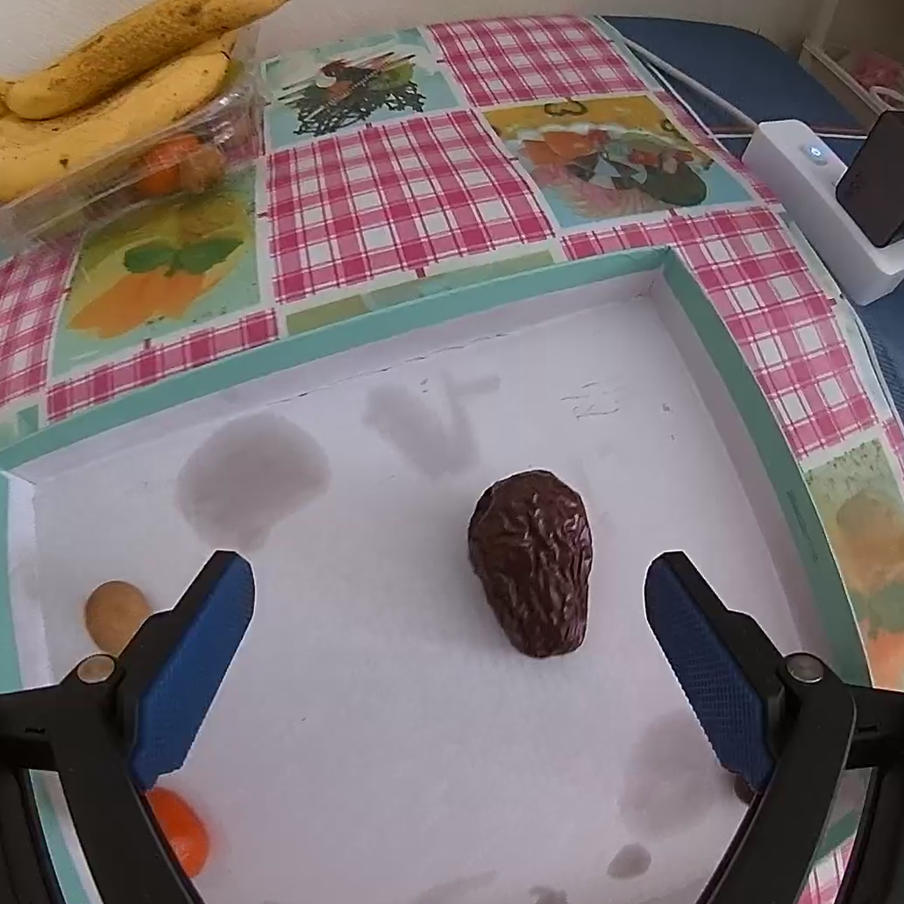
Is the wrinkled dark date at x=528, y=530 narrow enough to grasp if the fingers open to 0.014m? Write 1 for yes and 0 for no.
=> 0
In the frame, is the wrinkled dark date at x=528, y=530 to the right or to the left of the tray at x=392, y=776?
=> Right
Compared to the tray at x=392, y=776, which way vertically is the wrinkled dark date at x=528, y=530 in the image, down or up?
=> Up
